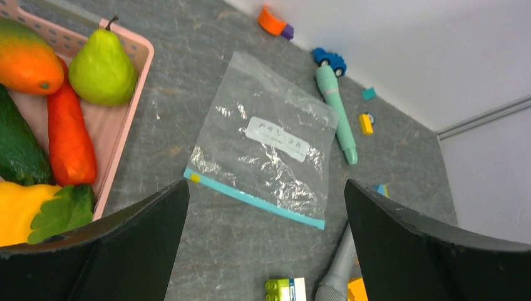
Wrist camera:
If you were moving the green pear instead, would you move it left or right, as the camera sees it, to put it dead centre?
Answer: right
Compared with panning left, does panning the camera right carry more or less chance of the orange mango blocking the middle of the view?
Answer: less
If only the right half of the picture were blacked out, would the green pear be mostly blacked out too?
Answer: no
